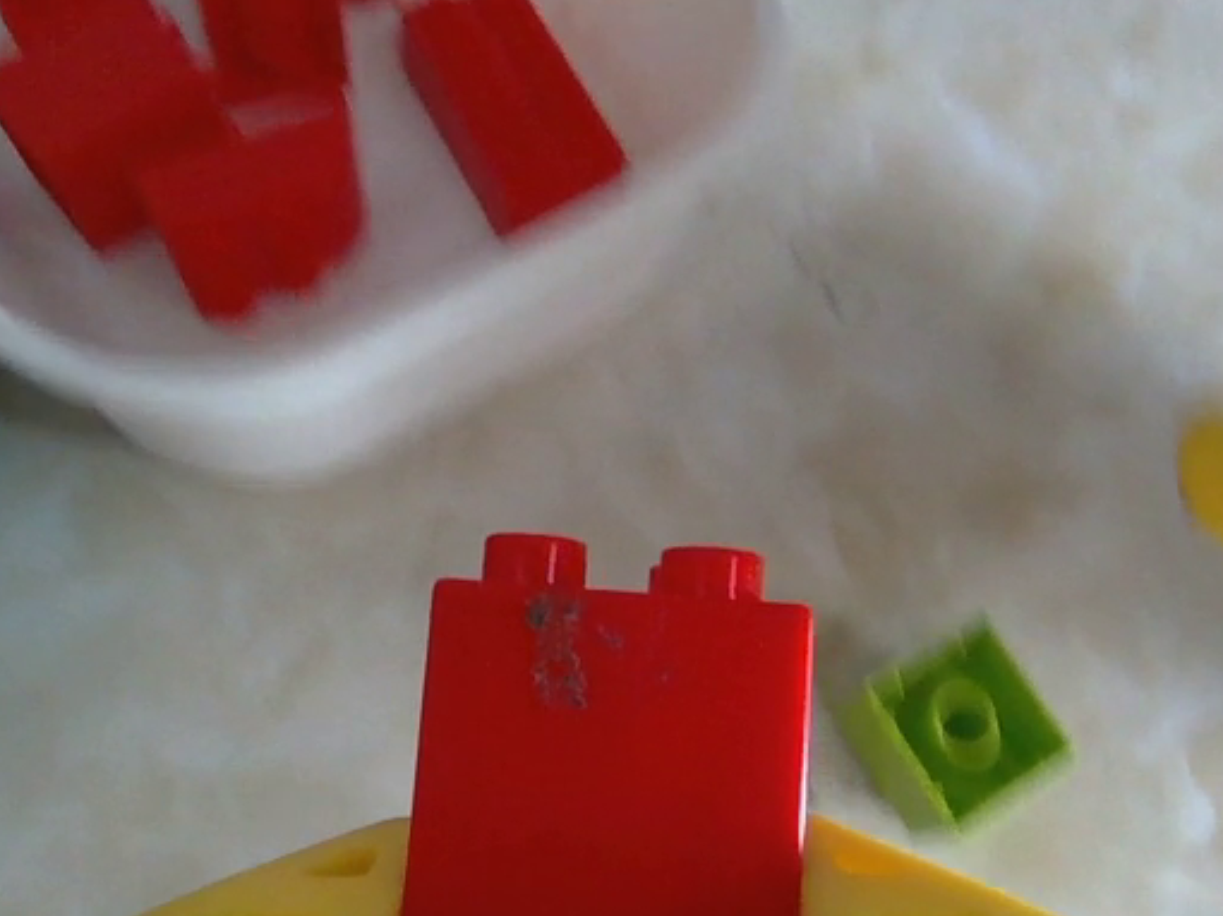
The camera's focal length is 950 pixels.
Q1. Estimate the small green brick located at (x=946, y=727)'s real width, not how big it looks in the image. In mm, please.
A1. Somewhere near 36 mm.

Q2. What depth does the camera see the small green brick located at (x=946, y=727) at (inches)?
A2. The camera is 7.3 in from the small green brick located at (x=946, y=727).

